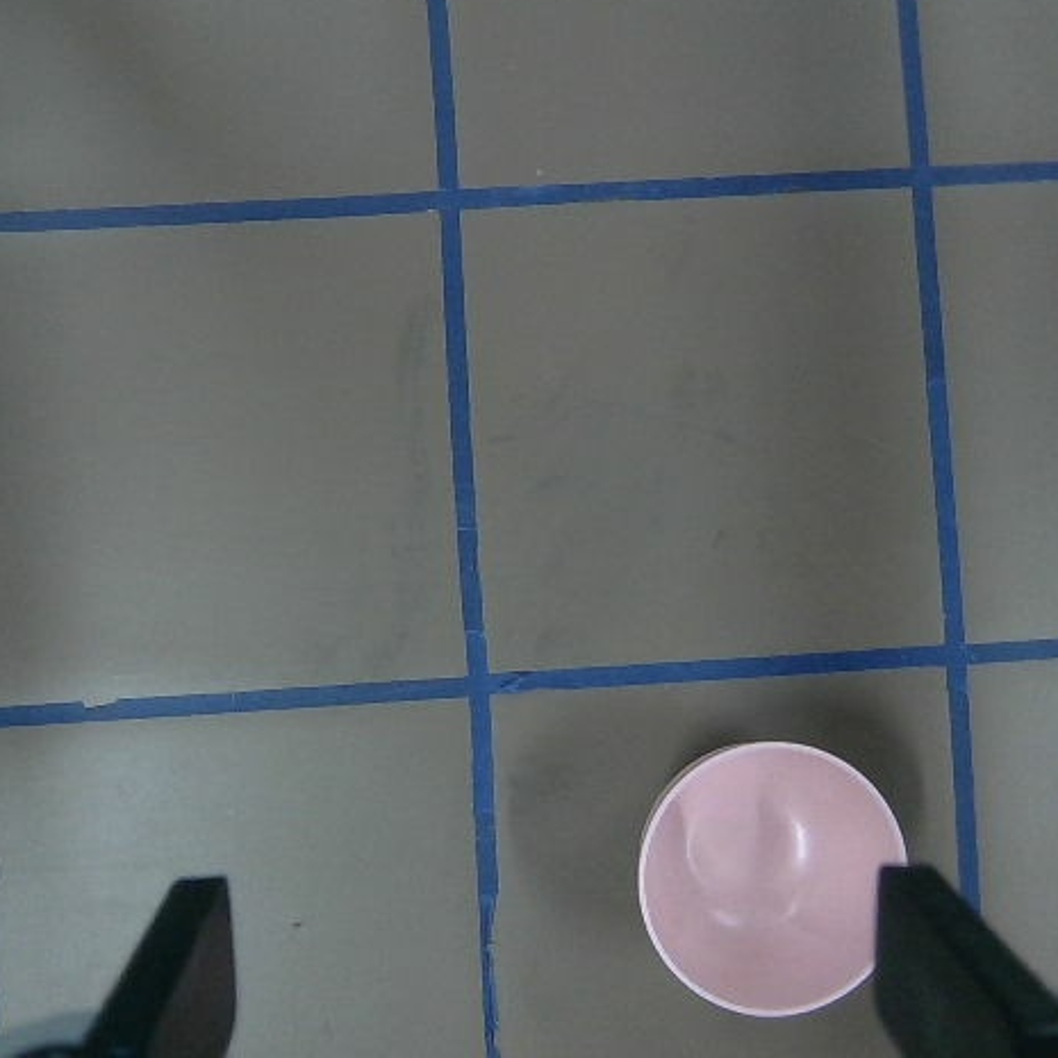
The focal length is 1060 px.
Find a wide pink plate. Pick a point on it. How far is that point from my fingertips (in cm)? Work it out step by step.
Where the fingertips would meet: pixel (547, 895), depth ≈ 16.0 cm
Wide pink plate: pixel (770, 840), depth ≈ 50.7 cm
Forward = object depth - fingertip depth = 50.7 - 16.0 = 34.7 cm
Right of the fingertips ≈ 13.3 cm
Down from the fingertips ≈ 9.9 cm
Total distance = √(forward² + right² + down²) = √(34.7² + 13.3² + 9.9²) = 38.5 cm
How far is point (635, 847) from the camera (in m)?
0.513
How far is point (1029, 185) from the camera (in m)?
0.523
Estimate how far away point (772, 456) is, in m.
0.516
